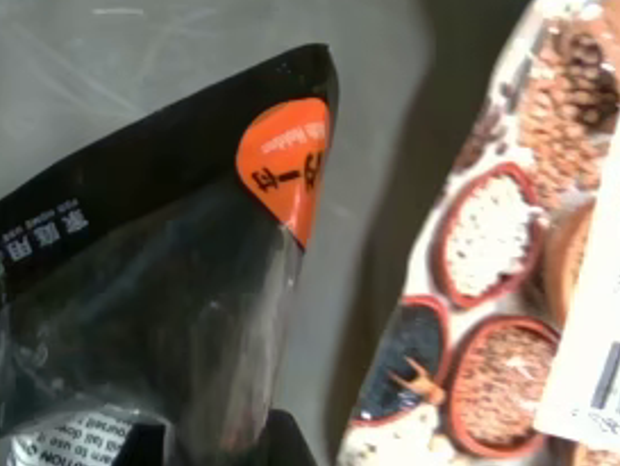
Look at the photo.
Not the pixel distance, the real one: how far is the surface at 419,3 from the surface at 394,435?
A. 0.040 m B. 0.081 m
B.
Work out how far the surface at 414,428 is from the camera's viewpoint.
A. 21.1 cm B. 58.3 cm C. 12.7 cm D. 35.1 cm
C.
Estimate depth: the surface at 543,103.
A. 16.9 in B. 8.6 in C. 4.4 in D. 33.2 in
C.
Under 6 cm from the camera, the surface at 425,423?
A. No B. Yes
A.
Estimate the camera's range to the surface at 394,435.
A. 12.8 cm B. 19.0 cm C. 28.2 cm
A.
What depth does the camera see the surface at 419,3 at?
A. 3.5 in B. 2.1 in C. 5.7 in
C.
